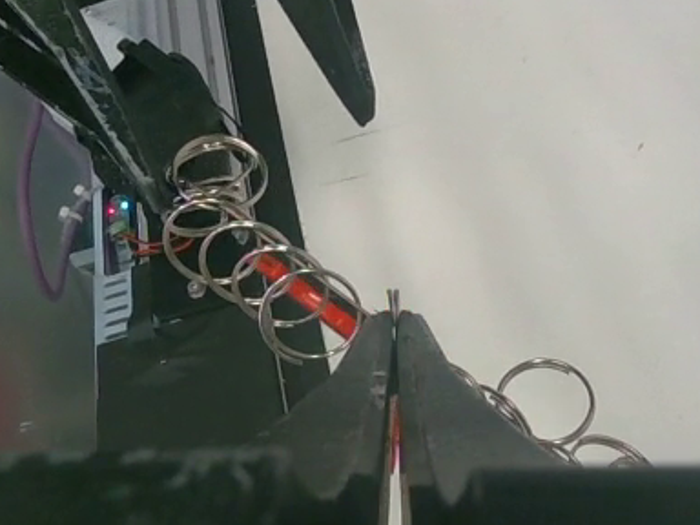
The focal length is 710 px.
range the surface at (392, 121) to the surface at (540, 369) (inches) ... 9.7
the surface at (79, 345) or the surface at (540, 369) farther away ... surface at (79, 345)
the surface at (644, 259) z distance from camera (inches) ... 19.2
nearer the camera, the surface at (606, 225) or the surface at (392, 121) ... surface at (606, 225)
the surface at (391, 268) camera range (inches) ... 20.6
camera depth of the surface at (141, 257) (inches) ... 22.3
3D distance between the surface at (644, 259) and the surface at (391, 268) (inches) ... 7.1
